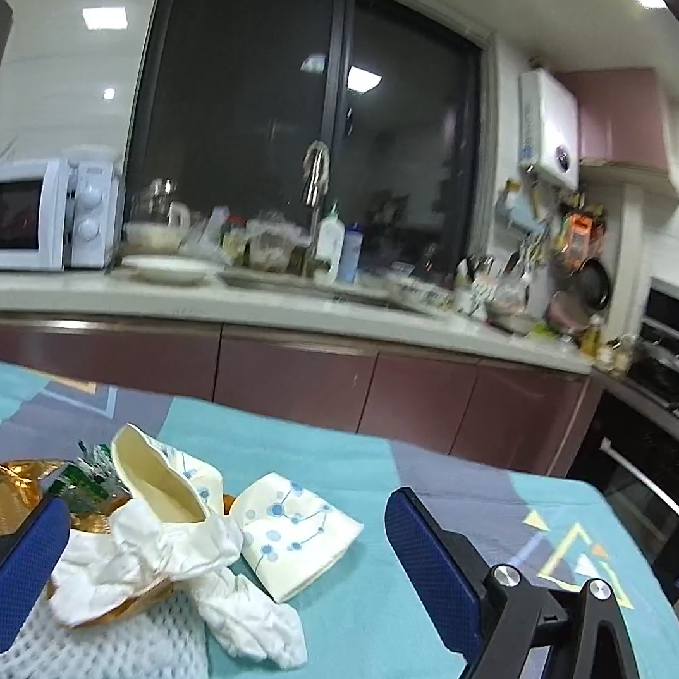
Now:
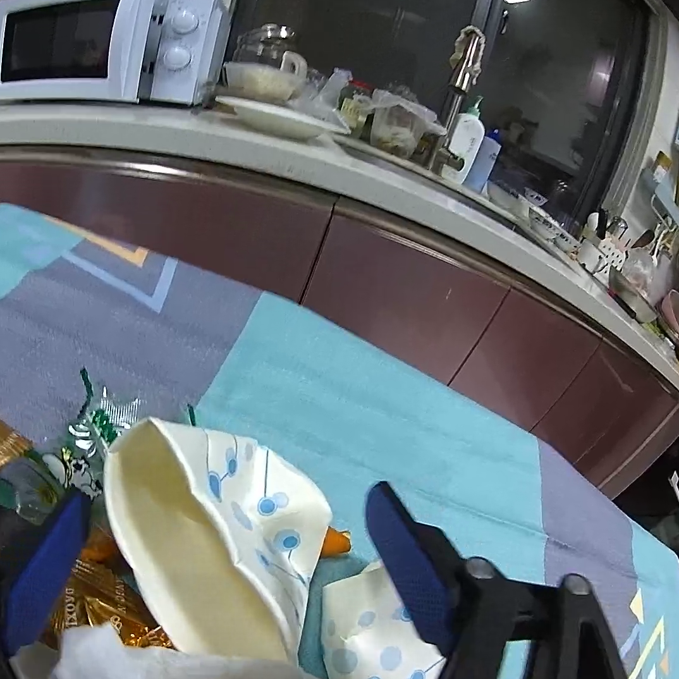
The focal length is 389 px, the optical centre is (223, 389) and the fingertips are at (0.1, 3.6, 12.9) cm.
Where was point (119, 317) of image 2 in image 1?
[87, 422]
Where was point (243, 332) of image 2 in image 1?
[166, 421]
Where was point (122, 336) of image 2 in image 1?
[93, 432]
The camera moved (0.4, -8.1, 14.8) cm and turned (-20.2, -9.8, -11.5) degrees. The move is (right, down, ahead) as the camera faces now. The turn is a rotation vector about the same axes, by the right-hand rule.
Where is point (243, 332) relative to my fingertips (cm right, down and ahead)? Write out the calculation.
Same point in image 1: (166, 421)
Lens distortion: small
Corrected for the turn = (166, 421) rotated by (20.2, 9.8, 11.5) degrees = (241, 276)
Shift in y = 276 − 332 = -56 px
Pixels from centre = 276 − 389 = -113 px
Depth = (focal length × move down − pixels from centre × move ahead) / shift = (389 × (-8.1) − (-113) × 14.8) / (-56) = (-3150.9 − (-1672.4)) / (-56) = -1478.5 / (-56) = 26.4 cm
Right of the camera = (x − centre x) × depth / focal length = (243 − 223) × 26.4 / 389 = 1.4 cm
Down from the camera = (y − centre y) × depth / focal length = (332 − 389) × 26.4 / 389 = -3.9 cm
From the fingertips = (right, down, depth) − fingertips = (1.4, -3.9, 26.4) − (0.1, 3.6, 12.9) = (1.3, -7.5, 13.5) cm
If I closed now, would that point be between the fingertips? no
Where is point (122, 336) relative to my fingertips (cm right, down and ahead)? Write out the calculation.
Same point in image 1: (93, 432)
Lens distortion: small
Corrected for the turn = (93, 432) rotated by (20.2, 9.8, 11.5) degrees = (169, 274)
Shift in y = 274 − 336 = -62 px
Pixels from centre = 274 − 389 = -115 px
Depth = (focal length × move down − pixels from centre × move ahead) / shift = (389 × (-8.1) − (-115) × 14.8) / (-62) = (-3150.9 − (-1702)) / (-62) = -1448.9 / (-62) = 23.4 cm
Right of the camera ≈ -6.3 cm
Down from the camera ≈ -3.3 cm
From the fingertips = (right, down, depth) − fingertips = (-6.3, -3.3, 23.4) − (0.1, 3.6, 12.9) = (-6.4, -6.9, 10.5) cm
If I closed now, would that point be between the fingertips? no
